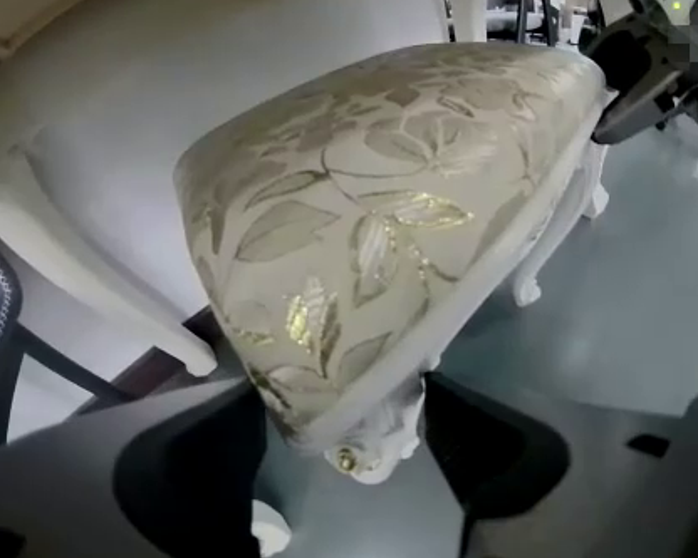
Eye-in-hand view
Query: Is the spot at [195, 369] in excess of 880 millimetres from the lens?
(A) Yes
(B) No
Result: B
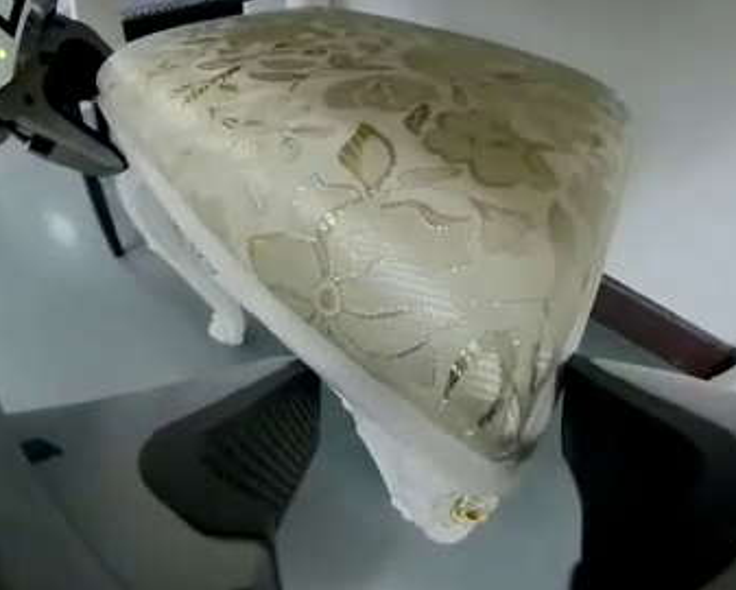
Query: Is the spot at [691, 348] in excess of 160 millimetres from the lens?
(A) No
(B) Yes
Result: B
